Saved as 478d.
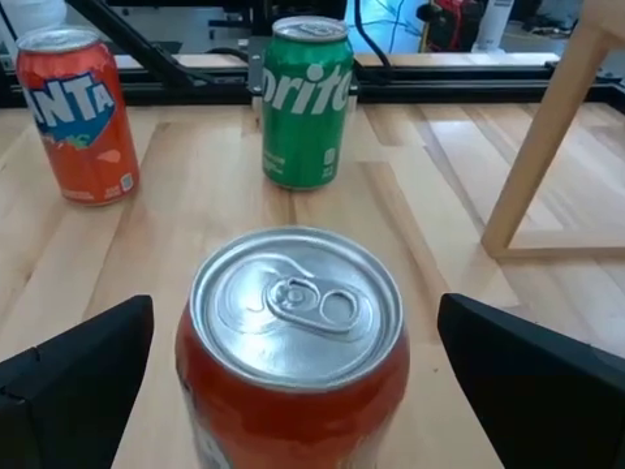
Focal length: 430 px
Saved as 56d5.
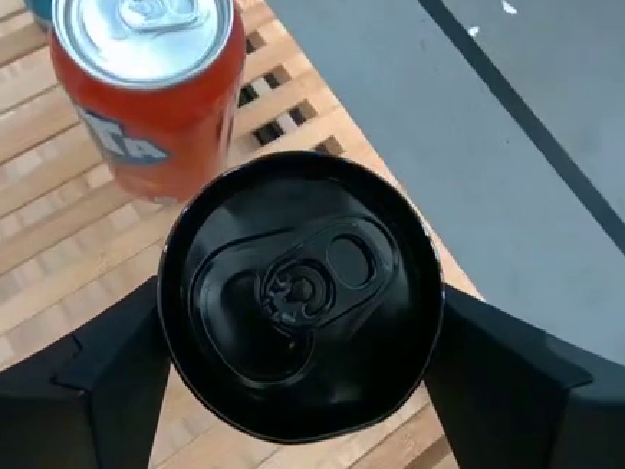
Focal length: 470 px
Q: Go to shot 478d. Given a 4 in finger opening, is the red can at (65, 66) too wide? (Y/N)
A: N
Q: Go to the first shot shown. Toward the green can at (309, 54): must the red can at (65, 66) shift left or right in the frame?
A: right
